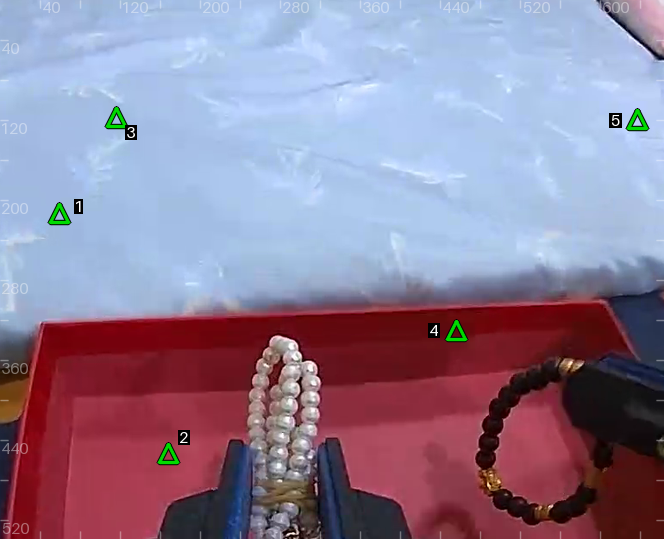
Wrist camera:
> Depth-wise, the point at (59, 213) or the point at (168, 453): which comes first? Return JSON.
{"estimate": "point at (168, 453)"}
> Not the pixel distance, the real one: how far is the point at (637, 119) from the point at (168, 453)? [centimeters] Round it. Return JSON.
{"estimate_cm": 51}
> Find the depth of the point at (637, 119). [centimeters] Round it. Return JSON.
{"estimate_cm": 45}
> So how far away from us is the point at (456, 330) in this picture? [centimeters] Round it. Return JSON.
{"estimate_cm": 21}
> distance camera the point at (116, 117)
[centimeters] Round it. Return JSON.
{"estimate_cm": 29}
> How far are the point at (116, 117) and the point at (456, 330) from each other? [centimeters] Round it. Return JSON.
{"estimate_cm": 22}
